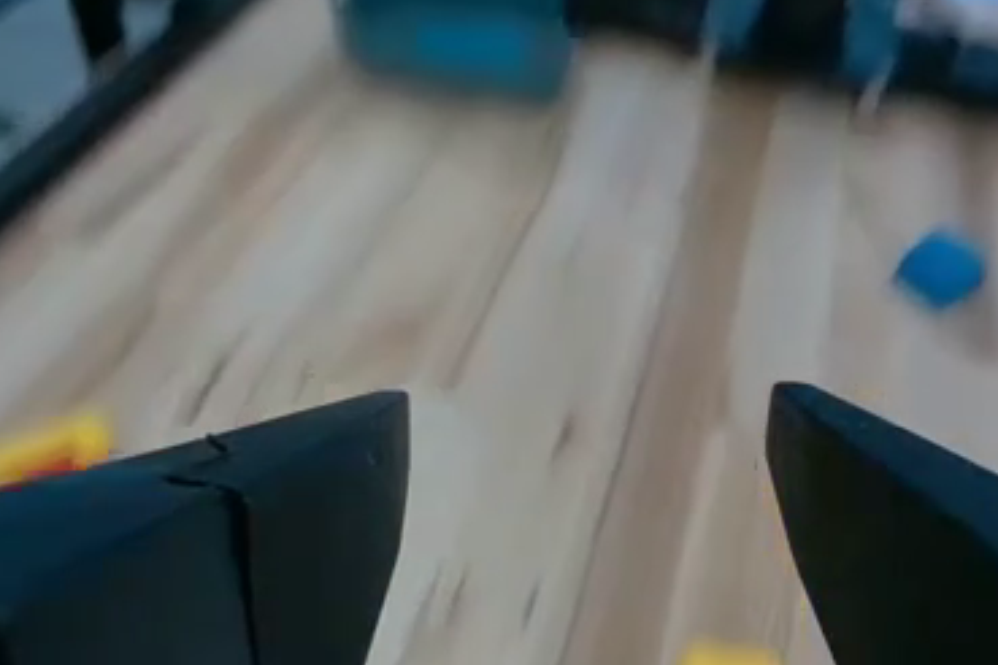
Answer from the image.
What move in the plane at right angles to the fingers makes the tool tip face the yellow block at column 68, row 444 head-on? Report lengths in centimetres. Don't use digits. Left eighteen centimetres and down twelve centimetres.
